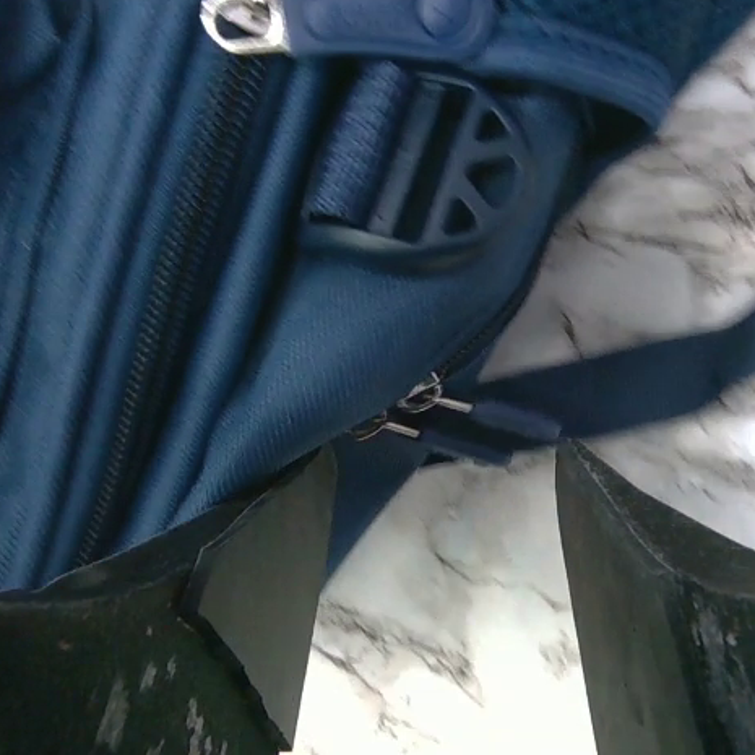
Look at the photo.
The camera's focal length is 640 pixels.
Operator: Say how far the tool tip is from the zip at x=232, y=98.
Robot: The distance separating the zip at x=232, y=98 from the fingertips is 8.5 cm.
Operator: How far is it from the fingertips to the silver zipper slider at x=241, y=15?
Robot: The silver zipper slider at x=241, y=15 lies roughly 9.5 cm from the fingertips.
